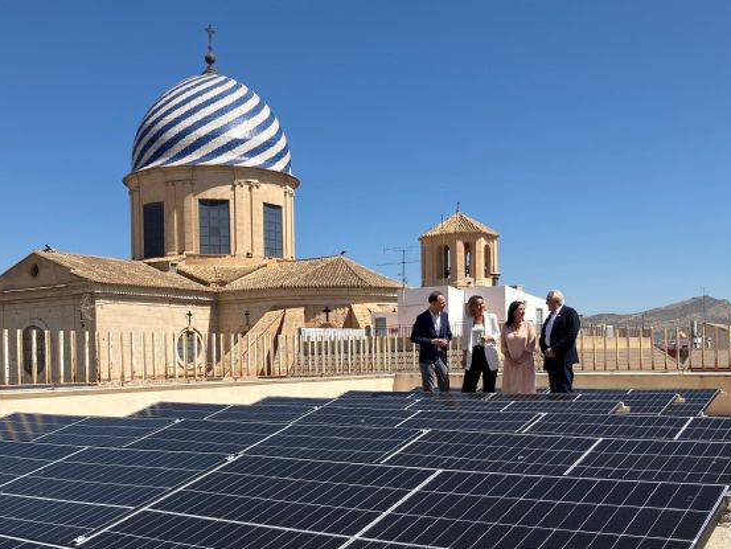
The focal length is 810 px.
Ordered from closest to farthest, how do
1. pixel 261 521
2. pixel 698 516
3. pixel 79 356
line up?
pixel 698 516 → pixel 261 521 → pixel 79 356

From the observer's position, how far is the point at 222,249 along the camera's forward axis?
4211 cm

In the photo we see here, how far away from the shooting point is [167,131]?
42774 millimetres

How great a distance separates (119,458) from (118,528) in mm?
1761

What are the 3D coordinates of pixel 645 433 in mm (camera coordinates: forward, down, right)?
(5793, 1141, 2015)

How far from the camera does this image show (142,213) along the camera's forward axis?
43514 mm

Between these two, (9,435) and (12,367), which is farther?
(12,367)

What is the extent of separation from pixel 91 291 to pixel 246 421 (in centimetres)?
2752

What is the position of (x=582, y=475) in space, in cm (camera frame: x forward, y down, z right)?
(419, 104, 113)

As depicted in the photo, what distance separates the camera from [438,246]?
45.2 meters

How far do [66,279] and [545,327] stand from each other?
1079 inches

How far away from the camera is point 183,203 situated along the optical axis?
41854mm

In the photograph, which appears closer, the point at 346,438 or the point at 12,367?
the point at 346,438

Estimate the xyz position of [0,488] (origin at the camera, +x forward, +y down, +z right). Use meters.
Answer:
(5.30, 1.39, -2.37)

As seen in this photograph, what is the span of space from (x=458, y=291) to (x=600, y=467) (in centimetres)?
2797

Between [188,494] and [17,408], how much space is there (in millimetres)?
6842

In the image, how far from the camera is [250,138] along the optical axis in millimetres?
43027

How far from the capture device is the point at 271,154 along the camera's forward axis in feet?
143

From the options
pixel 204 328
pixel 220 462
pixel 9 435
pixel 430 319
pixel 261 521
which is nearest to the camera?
pixel 261 521

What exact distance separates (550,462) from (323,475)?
132 cm

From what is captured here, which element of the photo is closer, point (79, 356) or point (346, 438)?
point (346, 438)

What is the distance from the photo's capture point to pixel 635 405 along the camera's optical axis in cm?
748

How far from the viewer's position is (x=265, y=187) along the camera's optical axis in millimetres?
43016
